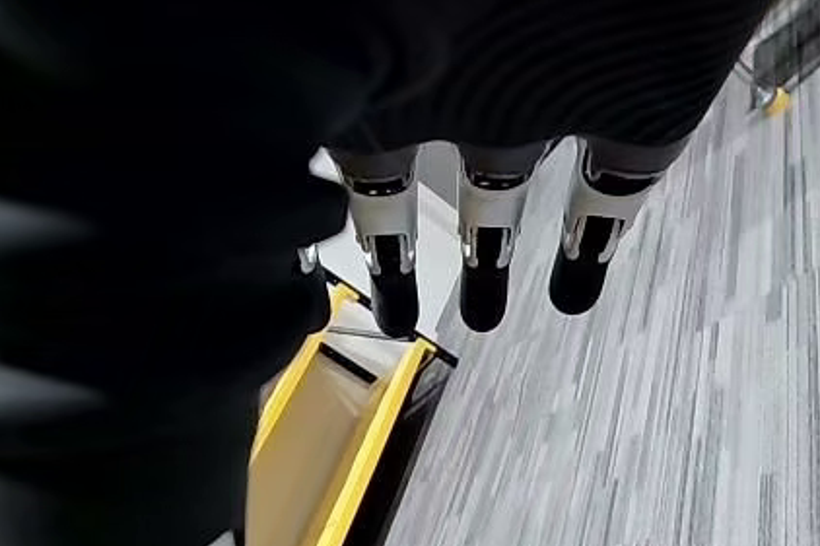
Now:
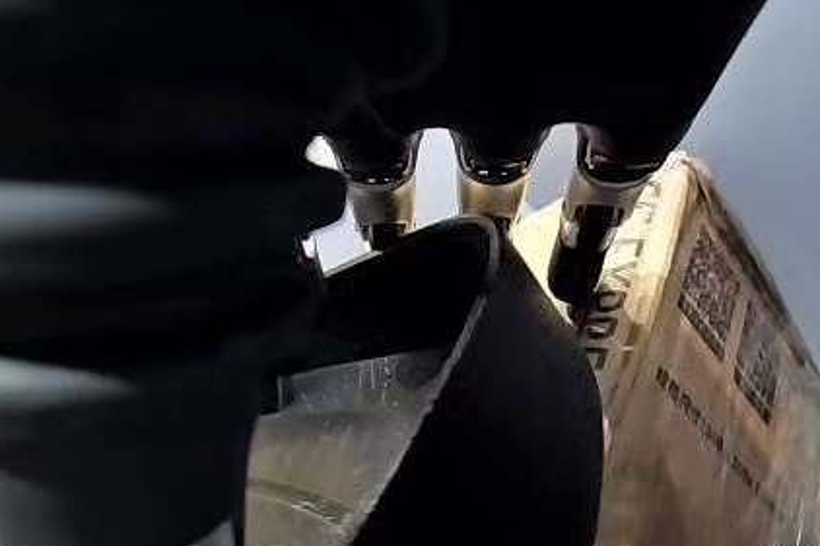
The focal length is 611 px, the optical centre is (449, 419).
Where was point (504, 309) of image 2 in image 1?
moved
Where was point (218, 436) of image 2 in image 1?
on the gripper
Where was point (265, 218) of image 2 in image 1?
on the gripper
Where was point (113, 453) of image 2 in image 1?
on the gripper
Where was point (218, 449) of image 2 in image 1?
on the gripper
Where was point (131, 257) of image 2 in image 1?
on the gripper
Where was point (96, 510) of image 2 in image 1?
on the gripper
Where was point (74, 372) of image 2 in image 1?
on the gripper
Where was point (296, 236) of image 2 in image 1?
on the gripper
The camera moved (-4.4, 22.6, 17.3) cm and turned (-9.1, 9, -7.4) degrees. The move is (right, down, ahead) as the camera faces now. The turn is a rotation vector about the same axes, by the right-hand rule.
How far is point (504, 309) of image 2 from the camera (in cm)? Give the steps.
In image 1: it moved, so can't triangulate
Estimated depth ≈ 10.6 cm
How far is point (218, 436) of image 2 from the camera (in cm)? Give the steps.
In image 1: it moves with the camera, so can't triangulate
Estimated depth ≈ 6.6 cm
